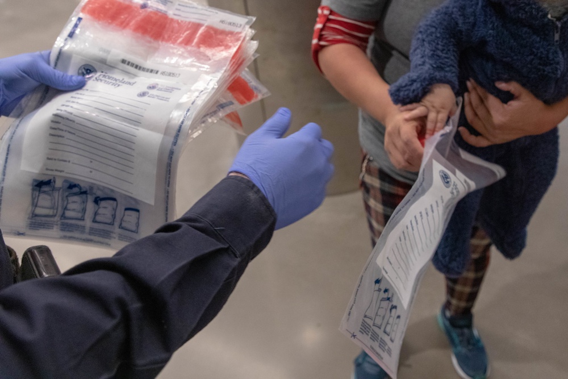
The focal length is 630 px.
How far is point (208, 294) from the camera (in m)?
0.596
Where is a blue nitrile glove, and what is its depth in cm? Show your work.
Location: (287, 166)
Endpoints: (267, 120), (308, 213)
Apparent size = √((308 − 267)² + (213 − 120)²) = 102 px
Real size ≈ 12.0 cm
Depth = focal length × real size ÷ apparent size = 630 × 12.0 ÷ 102 = 74.1 cm
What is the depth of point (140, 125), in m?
0.714
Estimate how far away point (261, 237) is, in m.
0.648
